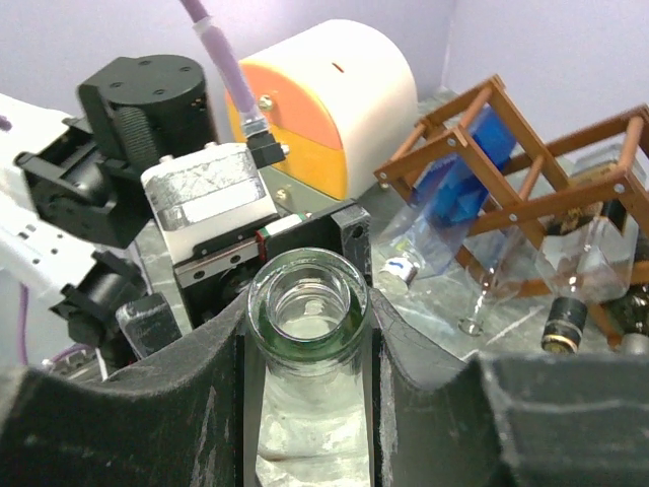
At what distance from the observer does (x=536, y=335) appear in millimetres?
532

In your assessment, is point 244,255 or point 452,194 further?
point 452,194

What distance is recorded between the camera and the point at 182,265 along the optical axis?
8.82 inches

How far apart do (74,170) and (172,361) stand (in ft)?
0.857

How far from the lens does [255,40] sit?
712mm

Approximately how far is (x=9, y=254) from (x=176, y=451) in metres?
0.450

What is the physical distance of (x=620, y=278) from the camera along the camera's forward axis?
1.273ft

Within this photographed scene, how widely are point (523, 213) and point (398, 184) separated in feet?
0.477

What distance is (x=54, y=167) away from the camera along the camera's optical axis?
0.955ft

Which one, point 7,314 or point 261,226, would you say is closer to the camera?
point 261,226

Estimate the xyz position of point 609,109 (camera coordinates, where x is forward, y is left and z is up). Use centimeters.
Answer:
(66.4, -44.3, 20.8)

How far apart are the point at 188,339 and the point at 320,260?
44mm

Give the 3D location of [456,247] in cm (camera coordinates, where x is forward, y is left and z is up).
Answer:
(45.4, -13.8, -0.4)

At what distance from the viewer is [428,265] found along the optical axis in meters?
0.435

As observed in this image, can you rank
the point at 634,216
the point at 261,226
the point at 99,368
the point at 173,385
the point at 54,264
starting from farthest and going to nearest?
the point at 99,368 → the point at 54,264 → the point at 634,216 → the point at 261,226 → the point at 173,385

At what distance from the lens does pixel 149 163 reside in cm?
25.2

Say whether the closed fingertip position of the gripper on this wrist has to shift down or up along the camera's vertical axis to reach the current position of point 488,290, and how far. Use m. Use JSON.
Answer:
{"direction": "down", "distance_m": 0.040}

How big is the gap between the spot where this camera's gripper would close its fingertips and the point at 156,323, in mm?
93

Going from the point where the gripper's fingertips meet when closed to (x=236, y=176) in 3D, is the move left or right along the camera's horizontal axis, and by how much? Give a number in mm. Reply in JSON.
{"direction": "left", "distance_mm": 34}

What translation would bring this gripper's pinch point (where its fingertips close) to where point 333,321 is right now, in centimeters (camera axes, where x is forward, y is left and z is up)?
(-2.6, -0.4, -0.4)

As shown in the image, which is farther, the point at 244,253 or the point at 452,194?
the point at 452,194

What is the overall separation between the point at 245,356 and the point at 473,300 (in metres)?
0.509

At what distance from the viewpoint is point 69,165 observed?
29.6 cm

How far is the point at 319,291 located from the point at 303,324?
1.0 centimetres

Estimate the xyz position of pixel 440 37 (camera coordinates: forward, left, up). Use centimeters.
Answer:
(90.1, -24.1, 42.8)

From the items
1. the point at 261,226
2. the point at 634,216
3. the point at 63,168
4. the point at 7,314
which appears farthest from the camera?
the point at 7,314

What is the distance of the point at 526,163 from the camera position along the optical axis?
540 millimetres
